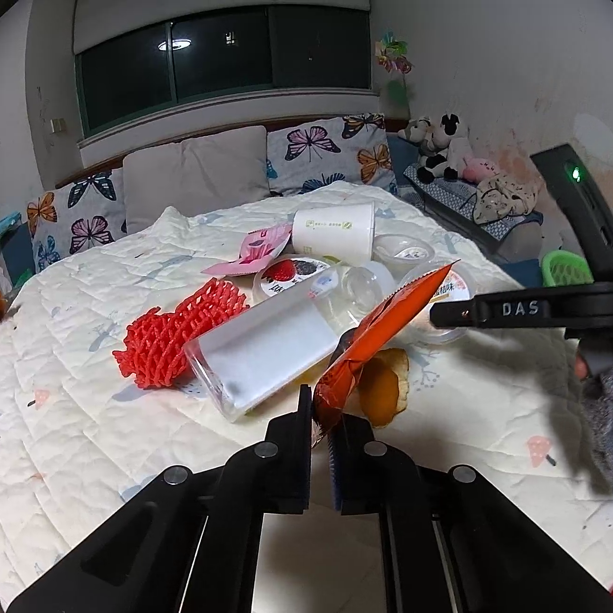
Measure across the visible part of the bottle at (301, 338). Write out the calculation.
Physical size ~ 5.0 cm
Edge pixels: (272, 296), (318, 361)
Apparent size = sqrt((318 - 272)**2 + (361 - 296)**2) = 80 px
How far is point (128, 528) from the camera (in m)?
0.045
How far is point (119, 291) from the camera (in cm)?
30.8
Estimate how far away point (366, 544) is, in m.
0.120
